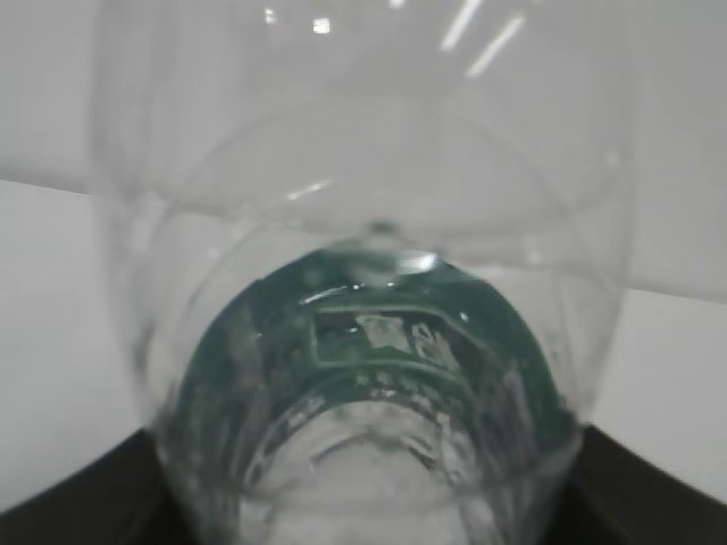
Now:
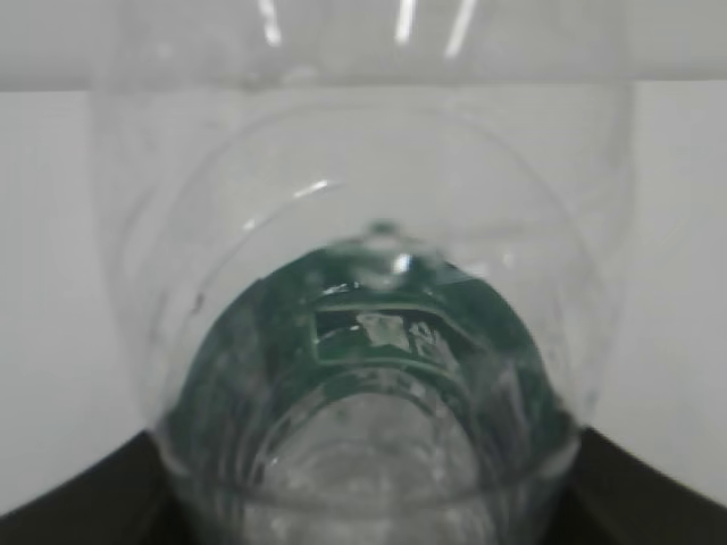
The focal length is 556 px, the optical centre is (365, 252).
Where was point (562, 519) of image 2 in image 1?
on the gripper
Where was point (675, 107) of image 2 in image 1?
[638, 314]
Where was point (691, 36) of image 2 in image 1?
[660, 265]
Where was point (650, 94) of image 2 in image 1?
[625, 301]
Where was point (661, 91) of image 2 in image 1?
[633, 299]
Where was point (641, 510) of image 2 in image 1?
on the gripper
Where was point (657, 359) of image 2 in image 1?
hidden
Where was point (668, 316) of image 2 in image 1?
hidden
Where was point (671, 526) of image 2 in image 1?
on the gripper
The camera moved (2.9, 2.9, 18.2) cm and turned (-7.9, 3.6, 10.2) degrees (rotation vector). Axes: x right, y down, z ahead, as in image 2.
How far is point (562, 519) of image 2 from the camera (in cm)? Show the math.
Same point in image 1: it moves with the camera, so can't triangulate
Estimated depth ≈ 6.9 cm
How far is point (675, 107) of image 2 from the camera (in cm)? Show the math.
Same point in image 1: (638, 314)
Lens distortion: small
Corrected for the turn = (638, 314) rotated by (7.9, -3.6, -10.2) degrees = (596, 192)
Shift in y = 192 − 107 = 85 px
Pixels from centre = 192 − 252 = -60 px
Depth = (focal length × move down − pixels from centre × move ahead) / shift = (556 × 2.9 − (-60) × 18.2) / 85 = (1612.4 − (-1092)) / 85 = 2704.4 / 85 = 31.8 cm
